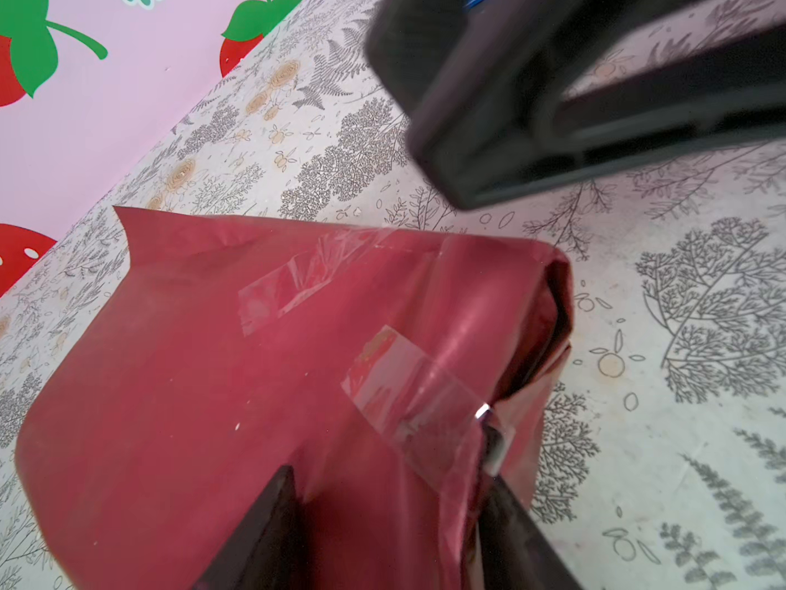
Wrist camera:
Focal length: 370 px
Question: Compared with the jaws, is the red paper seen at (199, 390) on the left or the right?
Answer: With respect to the fingers, the red paper seen at (199, 390) is located on the left.

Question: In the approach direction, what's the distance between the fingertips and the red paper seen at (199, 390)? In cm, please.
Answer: The red paper seen at (199, 390) lies ahead of the gripper tips, along the gripper axis, by 3.6 cm.

